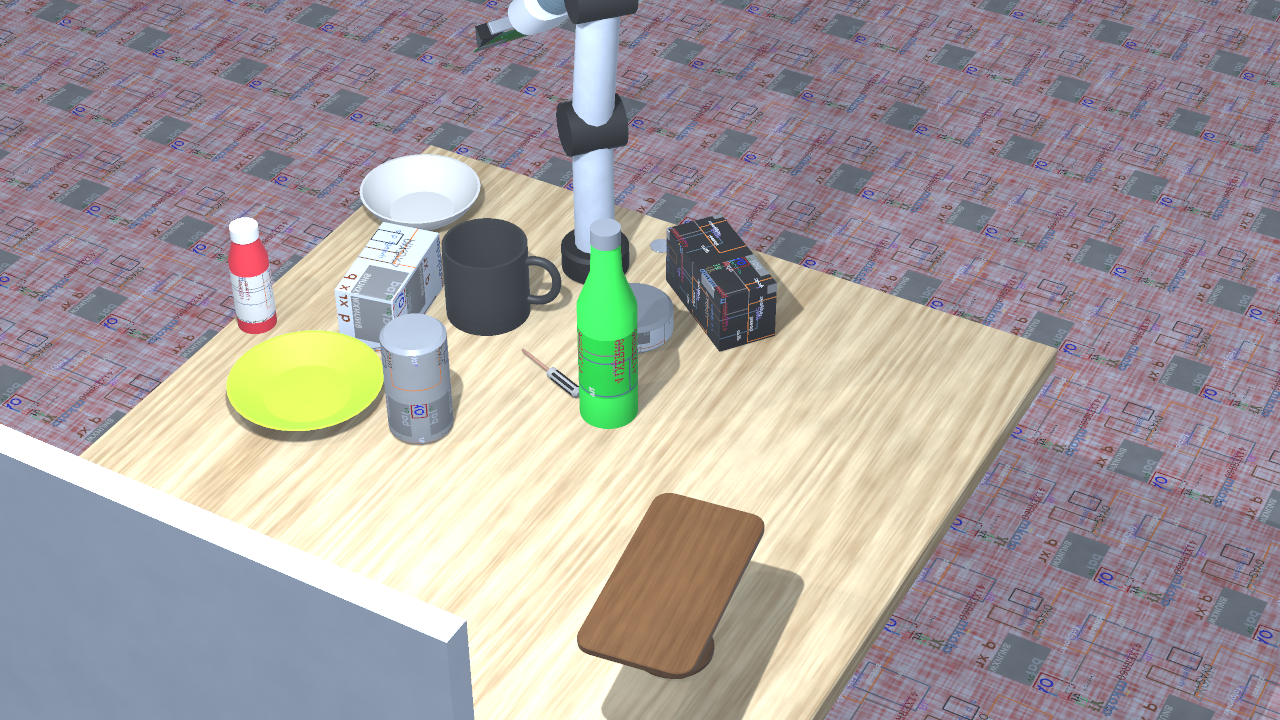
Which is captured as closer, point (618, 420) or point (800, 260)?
point (618, 420)

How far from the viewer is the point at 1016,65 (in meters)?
4.013

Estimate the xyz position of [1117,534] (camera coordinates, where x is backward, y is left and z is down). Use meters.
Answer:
(-3.074, -0.660, 0.241)

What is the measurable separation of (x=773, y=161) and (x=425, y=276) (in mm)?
1493

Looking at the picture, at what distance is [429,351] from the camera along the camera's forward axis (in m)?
2.169

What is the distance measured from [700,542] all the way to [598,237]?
32.2 cm

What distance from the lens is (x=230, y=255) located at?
2328 mm

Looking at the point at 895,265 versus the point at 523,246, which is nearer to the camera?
the point at 523,246

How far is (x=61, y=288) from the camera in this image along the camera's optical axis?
3.520 m

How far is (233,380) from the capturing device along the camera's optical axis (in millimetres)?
2289

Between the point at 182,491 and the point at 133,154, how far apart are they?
1740mm

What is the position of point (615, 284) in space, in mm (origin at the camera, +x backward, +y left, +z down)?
(-2160, 24, -73)

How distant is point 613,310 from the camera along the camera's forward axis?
2.168 meters

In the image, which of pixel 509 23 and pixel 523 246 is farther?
pixel 509 23

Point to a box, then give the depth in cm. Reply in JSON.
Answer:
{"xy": [721, 282], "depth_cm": 232.7}

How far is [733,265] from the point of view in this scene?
234.9 centimetres

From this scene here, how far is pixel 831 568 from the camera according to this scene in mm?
2102

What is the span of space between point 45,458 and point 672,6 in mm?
2964
